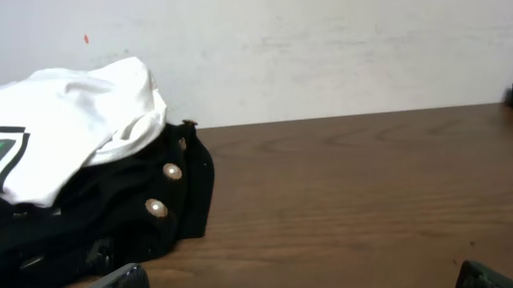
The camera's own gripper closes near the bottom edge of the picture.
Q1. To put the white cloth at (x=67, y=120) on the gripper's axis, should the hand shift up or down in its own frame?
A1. To aim directly at the white cloth at (x=67, y=120), the end effector must shift, in its own frame, down.

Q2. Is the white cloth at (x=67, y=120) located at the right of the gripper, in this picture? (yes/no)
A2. No.

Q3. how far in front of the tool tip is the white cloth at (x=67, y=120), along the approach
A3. Projected onto the approach axis, the distance from the fingertips to the white cloth at (x=67, y=120) comes to 9.5 inches.

